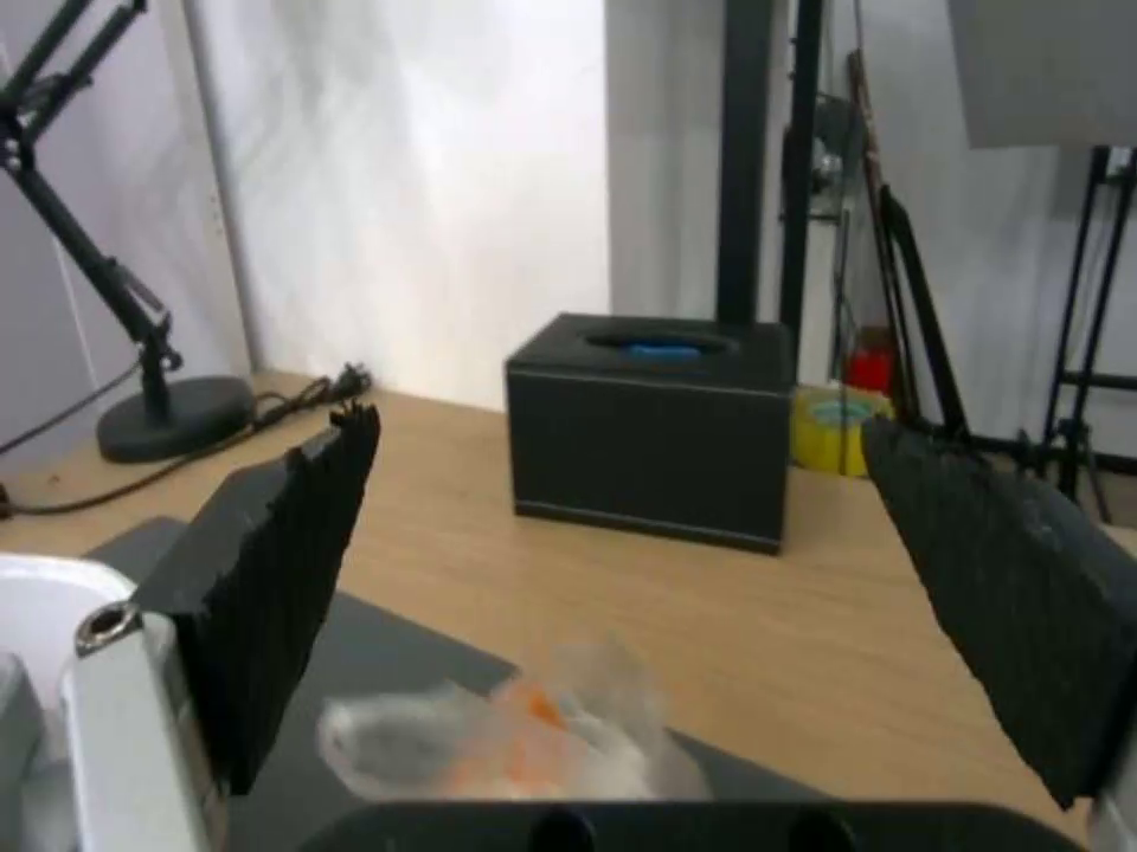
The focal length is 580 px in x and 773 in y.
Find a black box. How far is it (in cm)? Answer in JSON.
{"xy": [649, 424], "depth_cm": 39.9}
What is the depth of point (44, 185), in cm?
58.2
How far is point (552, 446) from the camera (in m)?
0.43
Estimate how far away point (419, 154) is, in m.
0.61
